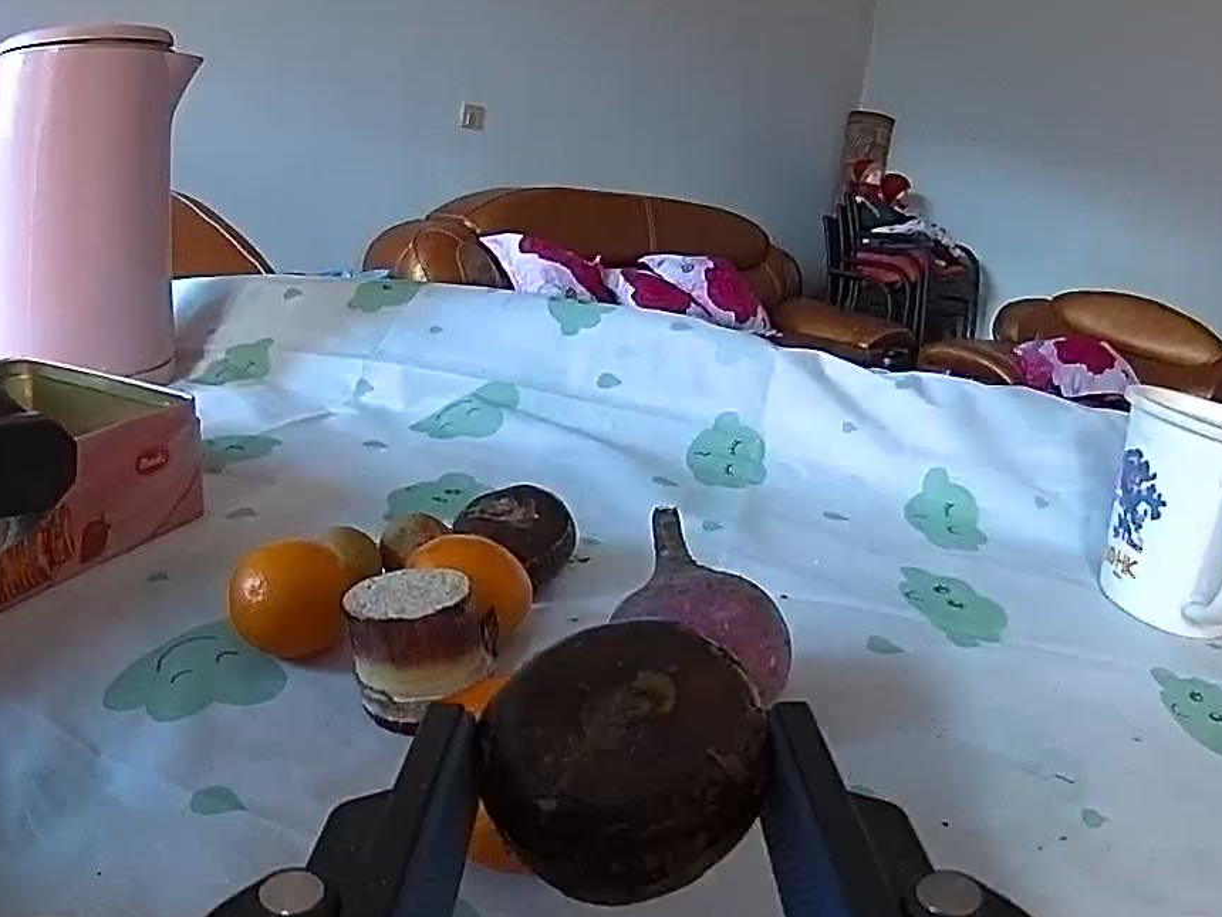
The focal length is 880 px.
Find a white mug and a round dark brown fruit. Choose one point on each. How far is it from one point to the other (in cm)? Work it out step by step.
White mug: pixel (1205, 479), depth ≈ 30.3 cm
Round dark brown fruit: pixel (628, 737), depth ≈ 10.5 cm
Difference in the image plane ≈ 24.8 cm
Depth difference = 30.3 − 10.5 = 19.8 cm
Distance = √(difference in the image plane² + depth difference²) = √(24.8² + 19.8²) = 31.7 cm
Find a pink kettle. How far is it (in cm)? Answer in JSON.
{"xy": [76, 134], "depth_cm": 39.6}
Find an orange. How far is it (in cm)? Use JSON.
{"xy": [289, 589], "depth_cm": 23.3}
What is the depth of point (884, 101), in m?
4.265
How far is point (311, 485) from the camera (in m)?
0.368
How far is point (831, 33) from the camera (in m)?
4.062
